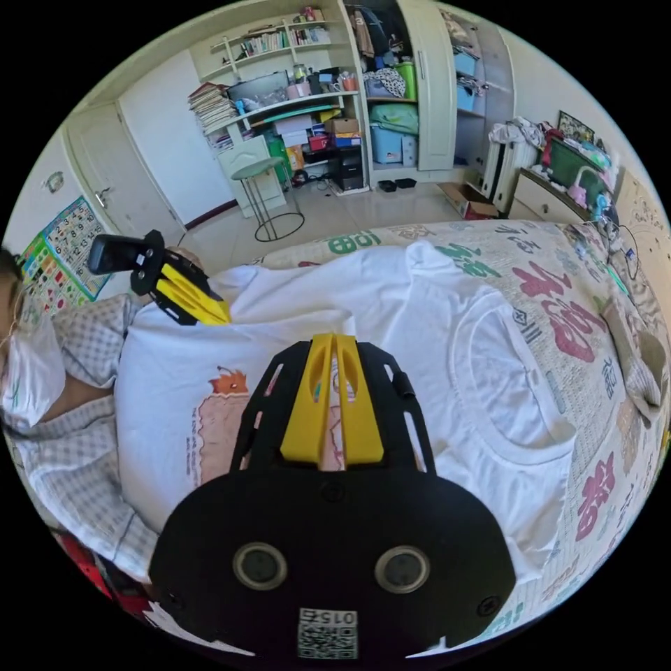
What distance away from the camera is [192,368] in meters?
0.25

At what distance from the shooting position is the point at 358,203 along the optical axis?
141.7cm

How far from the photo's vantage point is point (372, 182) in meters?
1.49

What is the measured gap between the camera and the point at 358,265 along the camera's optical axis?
0.30m

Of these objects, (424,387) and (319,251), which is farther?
(319,251)

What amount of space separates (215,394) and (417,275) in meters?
0.34

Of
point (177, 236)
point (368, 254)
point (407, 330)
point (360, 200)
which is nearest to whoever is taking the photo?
point (407, 330)

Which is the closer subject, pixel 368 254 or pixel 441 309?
pixel 441 309

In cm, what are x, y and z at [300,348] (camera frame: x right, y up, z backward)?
(-1.8, -0.5, -10.3)

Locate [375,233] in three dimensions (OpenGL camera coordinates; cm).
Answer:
(8.1, 20.9, -35.4)

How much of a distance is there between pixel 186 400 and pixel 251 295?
0.642ft

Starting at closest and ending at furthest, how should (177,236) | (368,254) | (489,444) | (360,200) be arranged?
1. (489,444)
2. (368,254)
3. (360,200)
4. (177,236)

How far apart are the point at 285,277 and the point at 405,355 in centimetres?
22.6

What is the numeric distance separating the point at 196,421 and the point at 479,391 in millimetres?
354

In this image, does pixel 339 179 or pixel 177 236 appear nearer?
pixel 339 179

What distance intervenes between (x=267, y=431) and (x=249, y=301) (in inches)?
10.93

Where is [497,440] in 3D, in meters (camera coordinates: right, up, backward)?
(0.171, -0.107, -0.148)

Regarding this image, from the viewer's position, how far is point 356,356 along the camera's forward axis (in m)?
0.10

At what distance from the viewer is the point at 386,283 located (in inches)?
10.86

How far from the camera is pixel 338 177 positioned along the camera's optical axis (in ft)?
4.83

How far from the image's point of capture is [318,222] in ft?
4.41

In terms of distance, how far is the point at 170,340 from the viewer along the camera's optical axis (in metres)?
0.28

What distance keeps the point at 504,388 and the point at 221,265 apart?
1.67m
